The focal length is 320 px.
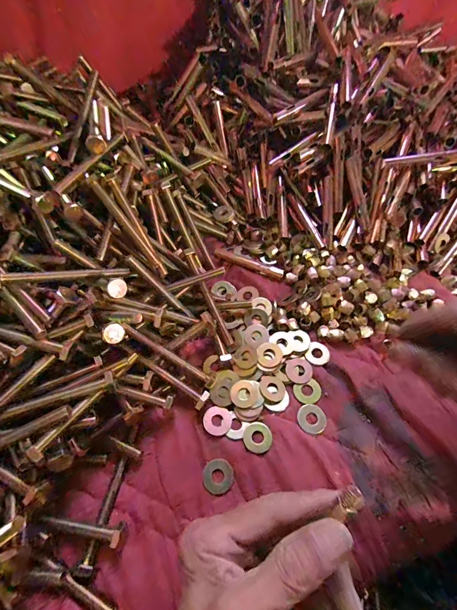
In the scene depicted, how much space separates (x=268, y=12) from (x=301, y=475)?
1.595 ft

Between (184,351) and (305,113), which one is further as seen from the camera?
(305,113)

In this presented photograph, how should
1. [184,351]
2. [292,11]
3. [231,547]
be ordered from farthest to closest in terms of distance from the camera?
[292,11]
[184,351]
[231,547]

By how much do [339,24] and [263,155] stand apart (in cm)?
16.9

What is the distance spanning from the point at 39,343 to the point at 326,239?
297mm

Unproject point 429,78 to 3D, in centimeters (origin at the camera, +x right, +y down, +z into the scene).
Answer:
(28.2, -31.8, 44.5)

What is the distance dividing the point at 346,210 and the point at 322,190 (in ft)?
0.118

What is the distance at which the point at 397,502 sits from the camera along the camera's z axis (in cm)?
24.4

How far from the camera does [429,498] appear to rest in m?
0.245

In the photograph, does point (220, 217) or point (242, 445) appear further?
point (220, 217)

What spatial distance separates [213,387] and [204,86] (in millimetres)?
356

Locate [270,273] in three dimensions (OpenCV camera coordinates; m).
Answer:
(0.047, -0.035, 0.355)

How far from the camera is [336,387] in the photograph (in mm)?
291

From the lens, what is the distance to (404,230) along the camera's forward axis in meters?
0.372

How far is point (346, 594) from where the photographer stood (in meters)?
0.163

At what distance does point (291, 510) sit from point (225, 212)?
313 millimetres

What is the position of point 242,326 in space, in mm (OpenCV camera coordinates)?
(14, 22, 323)

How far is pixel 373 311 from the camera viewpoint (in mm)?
321

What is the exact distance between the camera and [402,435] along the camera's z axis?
268mm

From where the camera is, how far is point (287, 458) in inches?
10.34

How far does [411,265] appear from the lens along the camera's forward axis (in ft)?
1.164

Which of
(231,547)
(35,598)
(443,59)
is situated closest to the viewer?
(231,547)
